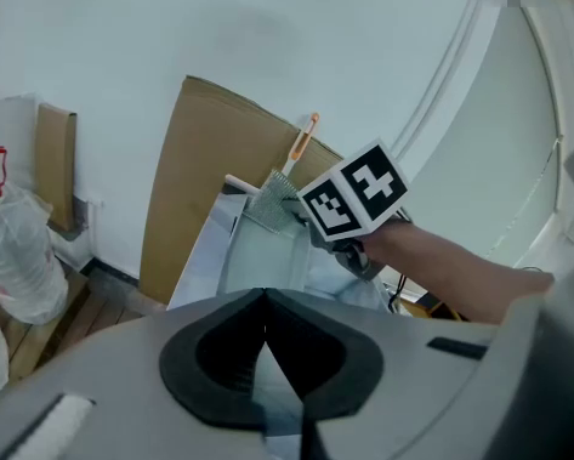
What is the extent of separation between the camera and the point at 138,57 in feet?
0.782

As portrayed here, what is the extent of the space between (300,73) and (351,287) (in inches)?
23.27

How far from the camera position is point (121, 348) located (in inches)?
1.74

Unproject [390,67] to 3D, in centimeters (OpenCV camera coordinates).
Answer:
(28.9, -40.3, 34.0)

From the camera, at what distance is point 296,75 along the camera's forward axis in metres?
0.338

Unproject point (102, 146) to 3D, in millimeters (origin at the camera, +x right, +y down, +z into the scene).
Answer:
(-566, -241, 356)

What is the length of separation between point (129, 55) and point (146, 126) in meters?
0.207

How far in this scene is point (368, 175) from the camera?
0.491ft

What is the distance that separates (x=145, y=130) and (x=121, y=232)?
1.450 ft

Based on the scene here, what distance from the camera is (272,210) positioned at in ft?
1.145

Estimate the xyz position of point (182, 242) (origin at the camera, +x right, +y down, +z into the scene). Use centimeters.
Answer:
(-35.7, 5.1, 57.4)

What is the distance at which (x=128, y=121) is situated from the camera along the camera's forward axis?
0.333m

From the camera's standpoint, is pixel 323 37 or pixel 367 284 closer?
pixel 323 37

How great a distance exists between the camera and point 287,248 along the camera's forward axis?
0.402 meters

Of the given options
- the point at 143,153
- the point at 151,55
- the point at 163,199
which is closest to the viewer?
the point at 151,55

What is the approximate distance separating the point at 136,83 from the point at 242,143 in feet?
1.110

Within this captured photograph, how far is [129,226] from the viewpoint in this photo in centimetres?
54.2

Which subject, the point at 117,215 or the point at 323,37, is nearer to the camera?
the point at 323,37

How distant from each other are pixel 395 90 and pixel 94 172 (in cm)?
97.8

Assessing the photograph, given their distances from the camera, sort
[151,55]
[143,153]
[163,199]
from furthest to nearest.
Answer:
[163,199]
[143,153]
[151,55]

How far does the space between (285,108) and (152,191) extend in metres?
0.456

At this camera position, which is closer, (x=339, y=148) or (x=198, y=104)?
(x=198, y=104)

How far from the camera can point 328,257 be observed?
47.4cm
